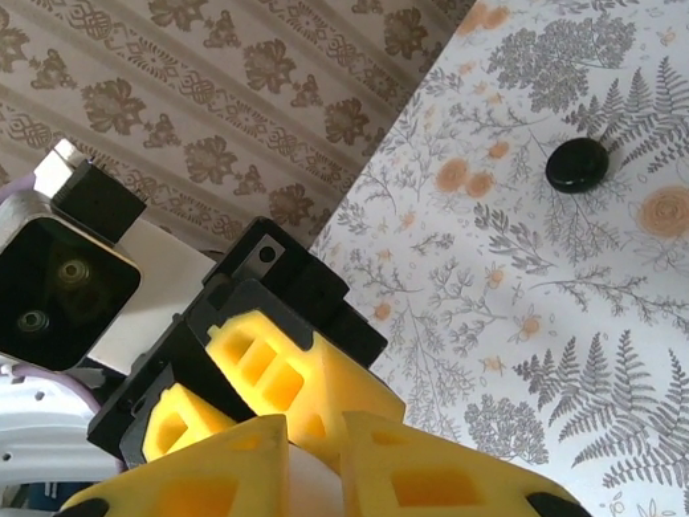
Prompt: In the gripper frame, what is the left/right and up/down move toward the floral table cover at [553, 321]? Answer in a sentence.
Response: You'd move 19.4 cm to the right and 15.8 cm down.

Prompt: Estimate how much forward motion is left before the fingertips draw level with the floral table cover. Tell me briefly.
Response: 27.0 cm from the fingertips.

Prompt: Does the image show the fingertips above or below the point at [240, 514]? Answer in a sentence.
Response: In the image, the fingertips are above the point at [240, 514].

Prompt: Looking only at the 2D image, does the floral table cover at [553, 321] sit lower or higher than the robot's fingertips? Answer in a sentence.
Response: In the 2D image, the floral table cover at [553, 321] appears higher than the robot's fingertips.

